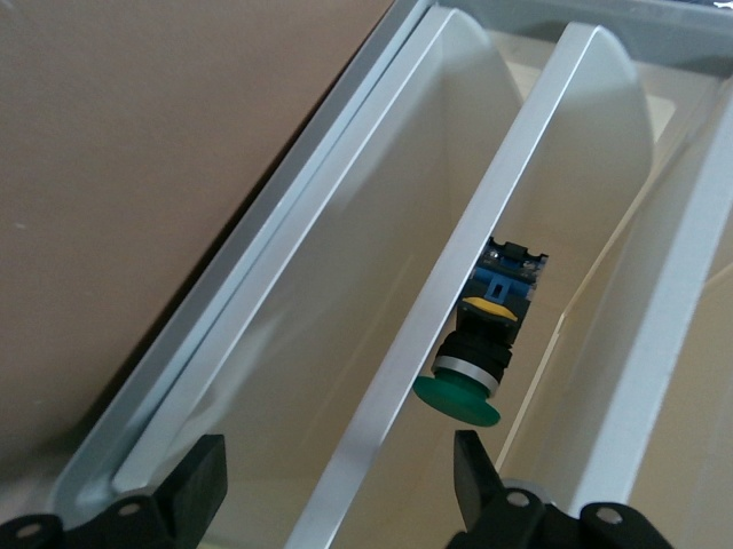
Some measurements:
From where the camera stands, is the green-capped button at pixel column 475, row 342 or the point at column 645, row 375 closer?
the point at column 645, row 375
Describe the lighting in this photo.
The lighting is fairly dim and soft, with shadows inside the compartments.
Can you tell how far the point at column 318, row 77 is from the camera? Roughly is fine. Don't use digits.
seven inches
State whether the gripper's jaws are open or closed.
The gripper's jaws are open, with a wide gap between them.
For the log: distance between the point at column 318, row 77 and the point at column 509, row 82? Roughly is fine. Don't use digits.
four inches
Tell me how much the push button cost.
Can't tell its price from a photo.
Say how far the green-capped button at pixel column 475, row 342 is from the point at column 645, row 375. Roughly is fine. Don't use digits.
three inches
